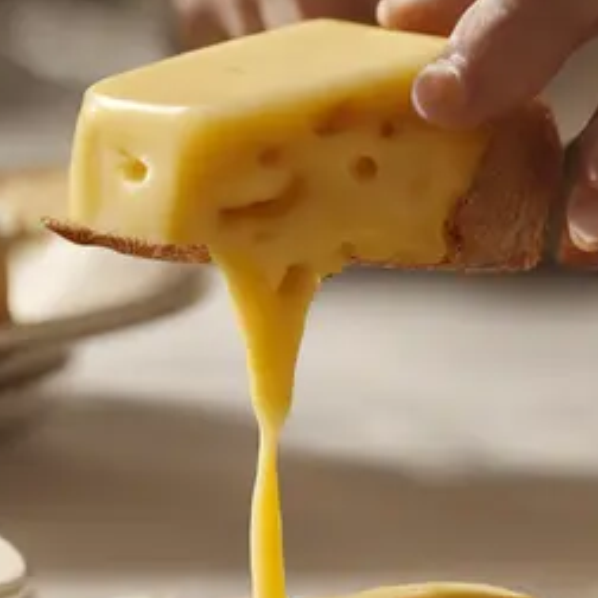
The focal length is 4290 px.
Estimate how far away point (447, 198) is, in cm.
83.2
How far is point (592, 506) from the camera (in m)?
1.080
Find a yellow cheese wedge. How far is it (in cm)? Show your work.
Position in the image: (300, 191)
Opposite edges: (62, 224), (556, 167)
Apparent size = sqrt((556 - 62)^2 + (224 - 167)^2) = 497 px
Actual size: about 9.4 cm
Distance from the camera = focal length * actual size / apparent size = 4290 * 9.4 / 497 = 81.1 cm
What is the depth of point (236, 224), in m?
0.810
